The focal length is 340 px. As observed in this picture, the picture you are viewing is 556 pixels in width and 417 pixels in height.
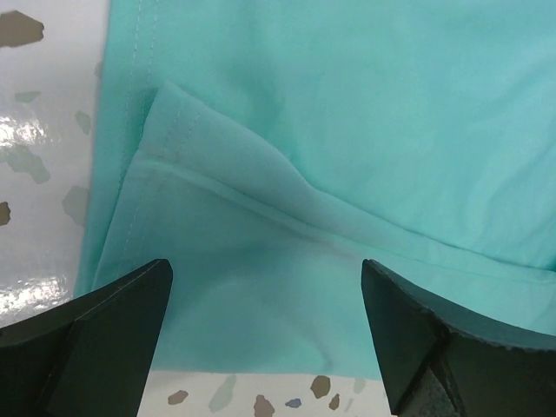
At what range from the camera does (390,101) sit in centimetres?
19.3

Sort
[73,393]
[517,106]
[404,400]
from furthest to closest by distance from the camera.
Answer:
[517,106] → [404,400] → [73,393]

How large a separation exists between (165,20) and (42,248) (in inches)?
4.18

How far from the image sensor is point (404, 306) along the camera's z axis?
3.85 inches

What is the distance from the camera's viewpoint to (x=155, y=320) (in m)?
0.129

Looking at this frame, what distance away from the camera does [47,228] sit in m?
0.136

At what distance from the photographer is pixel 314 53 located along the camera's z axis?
0.548ft

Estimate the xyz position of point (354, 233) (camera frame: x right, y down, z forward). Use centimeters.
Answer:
(4.2, 1.3, 20.2)

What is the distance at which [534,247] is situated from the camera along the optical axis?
29.1 centimetres

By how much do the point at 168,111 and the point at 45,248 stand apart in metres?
0.076

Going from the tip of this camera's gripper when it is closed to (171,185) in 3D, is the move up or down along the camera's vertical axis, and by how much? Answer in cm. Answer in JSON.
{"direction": "up", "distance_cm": 3.6}

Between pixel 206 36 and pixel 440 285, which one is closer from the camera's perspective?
pixel 206 36

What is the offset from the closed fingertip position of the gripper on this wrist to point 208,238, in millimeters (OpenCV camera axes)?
(-28, -11, 16)

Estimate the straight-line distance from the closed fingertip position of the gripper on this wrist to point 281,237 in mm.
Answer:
32

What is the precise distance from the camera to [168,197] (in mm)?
153

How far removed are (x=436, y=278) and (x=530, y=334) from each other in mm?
183

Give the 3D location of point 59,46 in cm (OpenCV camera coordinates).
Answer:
(-8.4, -6.1, 12.5)

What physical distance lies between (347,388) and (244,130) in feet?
0.610

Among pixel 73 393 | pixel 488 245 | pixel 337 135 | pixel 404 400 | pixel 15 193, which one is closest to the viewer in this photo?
pixel 73 393

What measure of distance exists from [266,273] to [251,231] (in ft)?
0.092

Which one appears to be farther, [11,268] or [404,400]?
[11,268]

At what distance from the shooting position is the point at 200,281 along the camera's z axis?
0.552 feet

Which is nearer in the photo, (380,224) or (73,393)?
(73,393)

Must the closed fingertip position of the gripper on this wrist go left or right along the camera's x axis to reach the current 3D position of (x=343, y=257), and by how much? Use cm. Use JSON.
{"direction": "right", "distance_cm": 4.4}

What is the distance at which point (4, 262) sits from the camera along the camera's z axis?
5.21 inches

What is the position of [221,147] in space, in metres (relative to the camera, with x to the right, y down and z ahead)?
(-0.028, -0.029, 0.151)

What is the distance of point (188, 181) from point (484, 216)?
0.218 metres
